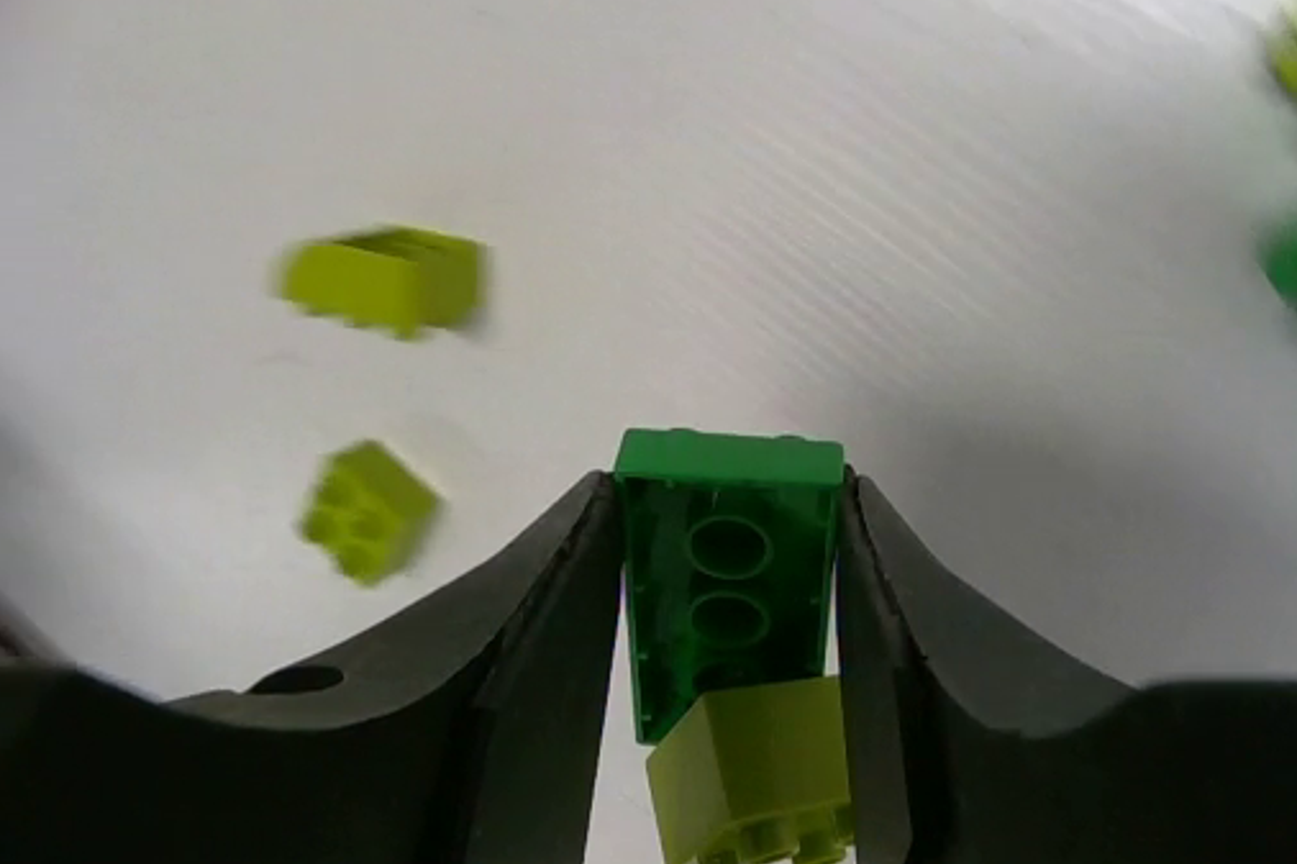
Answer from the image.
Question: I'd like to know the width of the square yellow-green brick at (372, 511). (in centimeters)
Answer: 3.7 centimeters

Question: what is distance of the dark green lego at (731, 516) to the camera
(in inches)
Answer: 5.5 inches

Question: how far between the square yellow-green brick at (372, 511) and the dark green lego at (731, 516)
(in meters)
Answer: 0.200 meters

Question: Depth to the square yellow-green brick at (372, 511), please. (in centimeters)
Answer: 30.2 centimeters

